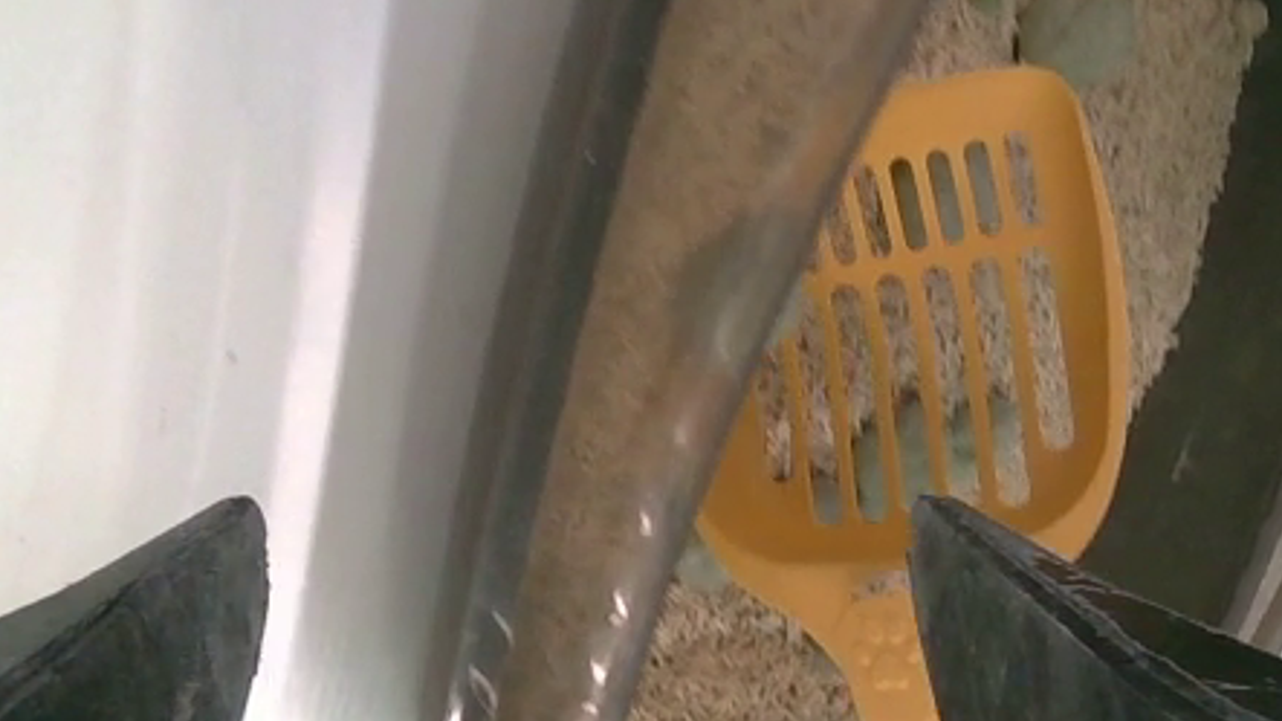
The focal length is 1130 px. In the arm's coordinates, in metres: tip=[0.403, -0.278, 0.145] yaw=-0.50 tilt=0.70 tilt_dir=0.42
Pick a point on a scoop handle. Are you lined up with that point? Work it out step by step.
Scoop handle: at (872, 638)
Going straight down, the gripper lands at: (338, 309)
Gap right in the image ≈ 0.084 m
Gap up in the image ≈ -0.060 m
Image right, in the arm's axes = (cos(yaw), sin(yaw)) = (cos(-0.50), sin(-0.50)) = (0.878, -0.479)
Image up, in the arm's axes = (-sin(yaw), cos(yaw)) = (0.479, 0.878)
Move = gap right × image right + gap up × image up = 0.084 × (0.878, -0.479) + (-0.060) × (0.479, 0.878) = (0.045, -0.093) m
Goal = tip + move = (0.403, -0.278) + (0.045, -0.093) = (0.448, -0.371) m
Length of the move = √(0.045² + (-0.093)²) = 0.103 m
Lined up (within 0.02 m)? 0.103 ≥ 0.02, so no
